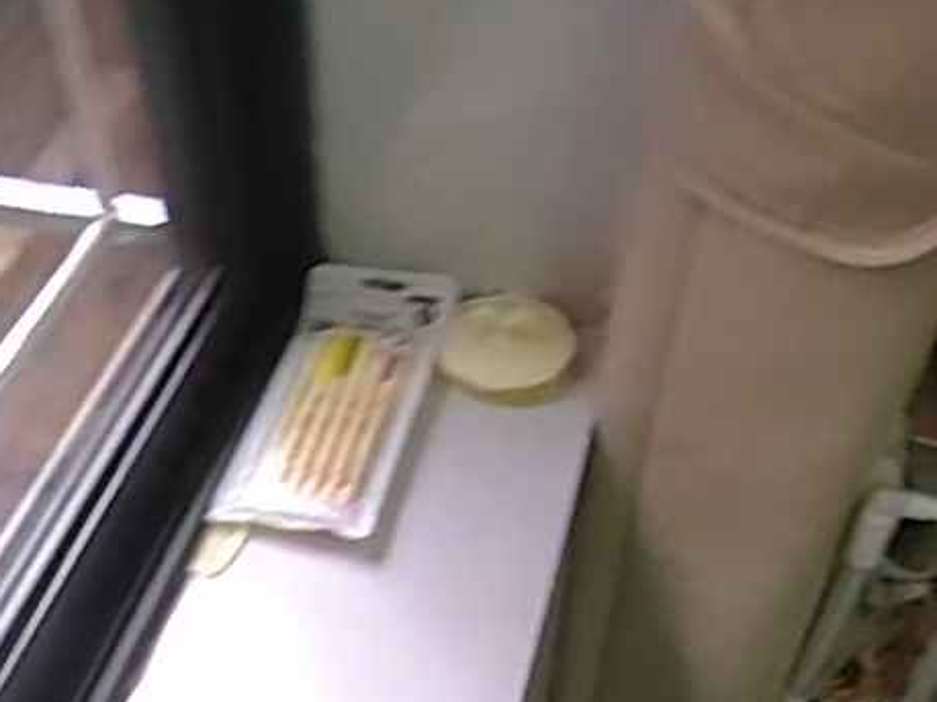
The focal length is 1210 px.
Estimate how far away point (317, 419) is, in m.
0.679
